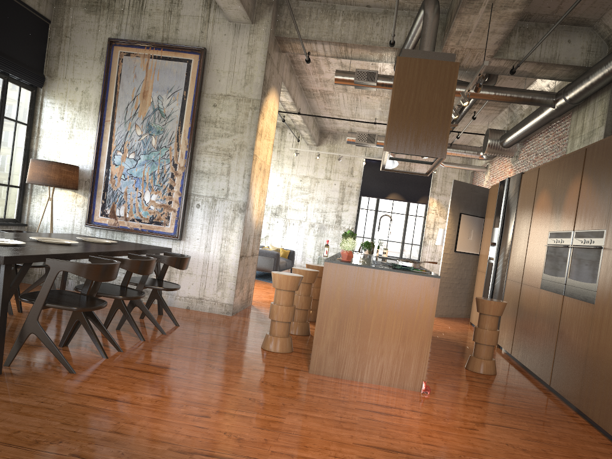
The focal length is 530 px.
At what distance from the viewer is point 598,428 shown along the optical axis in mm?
5201

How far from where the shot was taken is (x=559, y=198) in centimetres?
706

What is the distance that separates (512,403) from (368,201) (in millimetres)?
14151

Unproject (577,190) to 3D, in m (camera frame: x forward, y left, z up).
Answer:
(6.47, -3.32, 0.69)

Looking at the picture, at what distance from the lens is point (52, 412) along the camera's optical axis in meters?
3.80

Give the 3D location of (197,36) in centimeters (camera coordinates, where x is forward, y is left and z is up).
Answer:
(858, 176, 340)

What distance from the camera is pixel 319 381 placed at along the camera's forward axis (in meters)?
5.55

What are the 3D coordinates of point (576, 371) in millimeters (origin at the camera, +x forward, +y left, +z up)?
(5775, -2948, -1361)

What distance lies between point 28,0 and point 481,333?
27.4 feet

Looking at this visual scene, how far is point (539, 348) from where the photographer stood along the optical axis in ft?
23.0

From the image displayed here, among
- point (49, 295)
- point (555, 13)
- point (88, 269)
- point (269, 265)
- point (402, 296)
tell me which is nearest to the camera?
point (88, 269)

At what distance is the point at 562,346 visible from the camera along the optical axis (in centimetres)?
624

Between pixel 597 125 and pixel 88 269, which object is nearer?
pixel 88 269

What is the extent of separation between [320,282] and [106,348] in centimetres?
428

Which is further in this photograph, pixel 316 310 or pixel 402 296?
pixel 316 310

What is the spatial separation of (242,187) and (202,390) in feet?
14.5

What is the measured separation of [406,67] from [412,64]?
0.07 m

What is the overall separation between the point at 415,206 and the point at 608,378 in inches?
572

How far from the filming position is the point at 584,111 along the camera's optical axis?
877 cm

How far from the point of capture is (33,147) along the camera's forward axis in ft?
29.2

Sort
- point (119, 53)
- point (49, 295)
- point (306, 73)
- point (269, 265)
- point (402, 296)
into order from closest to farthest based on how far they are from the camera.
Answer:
point (49, 295) < point (402, 296) < point (119, 53) < point (306, 73) < point (269, 265)

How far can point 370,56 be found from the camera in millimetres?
9125

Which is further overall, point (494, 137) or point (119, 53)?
point (494, 137)
